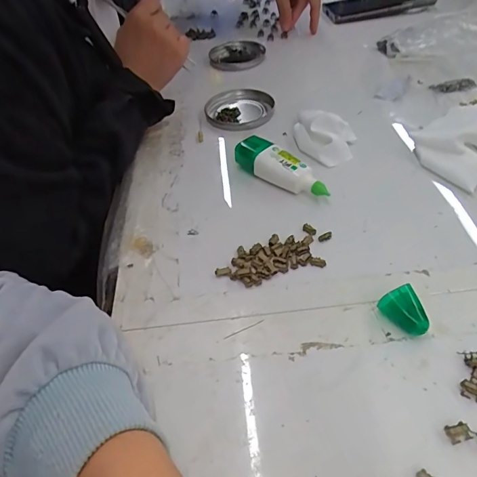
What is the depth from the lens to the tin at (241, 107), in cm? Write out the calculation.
Opposite edges: (204, 112), (274, 106)
Physical size across the line of sight ≈ 8.1 cm
Size in the image = √((274 − 204)² + (112 − 106)²) = 70 px
Focal length ≈ 420 px
Depth = focal length × physical size / size in the image = 420 × 8.1 / 70 = 48.6 cm
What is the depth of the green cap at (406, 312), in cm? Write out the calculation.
Opposite edges: (393, 289), (420, 335)
Physical size across the line of sight ≈ 3.4 cm
Size in the image = √((420 − 393)² + (335 − 289)²) = 53 px
Depth = focal length × physical size / size in the image = 420 × 3.4 / 53 = 26.9 cm
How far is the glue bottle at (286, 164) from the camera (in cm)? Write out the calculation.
Opposite edges: (234, 147), (329, 194)
Physical size across the line of sight ≈ 9.6 cm
Size in the image = √((329 − 234)² + (194 − 147)²) = 106 px
Depth = focal length × physical size / size in the image = 420 × 9.6 / 106 = 38.0 cm
